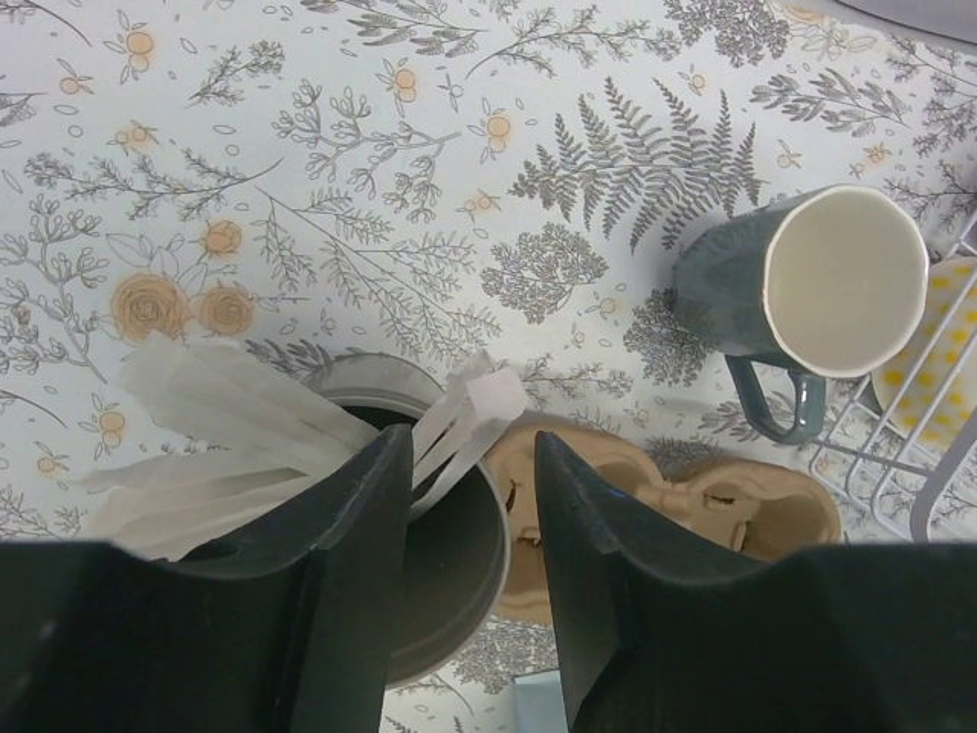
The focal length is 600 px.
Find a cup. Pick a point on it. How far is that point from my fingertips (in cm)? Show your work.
Where the fingertips would meet: at (471, 444), depth ≈ 14.9 cm
Cup: at (805, 286), depth ≈ 27.3 cm
Forward = object depth - fingertip depth = 27.3 - 14.9 = 12.4 cm
Right of the fingertips ≈ 15.2 cm
Down from the fingertips ≈ -5.7 cm
Straight-line distance = √(forward² + right² + down²) = √(12.4² + 15.2² + (-5.7)²) = 20.4 cm
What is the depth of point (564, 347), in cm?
36.2
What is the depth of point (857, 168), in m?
0.376
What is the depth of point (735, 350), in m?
0.311
